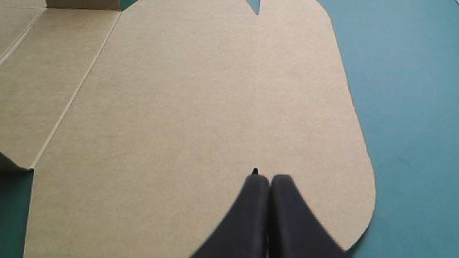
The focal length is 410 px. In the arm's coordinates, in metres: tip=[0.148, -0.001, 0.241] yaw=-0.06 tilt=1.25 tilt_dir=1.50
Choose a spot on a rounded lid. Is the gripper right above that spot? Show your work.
Rounded lid: at (198, 106)
Where the gripper would land: below the picture
Error right in the picture ≈ -0.060 m
Error up in the picture ≈ 0.231 m
Picture right, in the arm's axes = (cos(yaw), sin(yaw)) = (cos(-0.06), sin(-0.06)) = (0.998, -0.060)
Picture up, in the arm's axes = (-sin(yaw), cos(yaw)) = (0.060, 0.998)
Move = error right × picture right + error up × picture up = -0.060 × (0.998, -0.060) + 0.231 × (0.060, 0.998) = (-0.046, 0.234) m
Goal = tip + move = (0.148, -0.001) + (-0.046, 0.234) = (0.102, 0.233) m
Distance to move = √((-0.046)² + 0.234²) = 0.238 m
Lined up (within 0.02 m)? 0.238 ≥ 0.02, so no
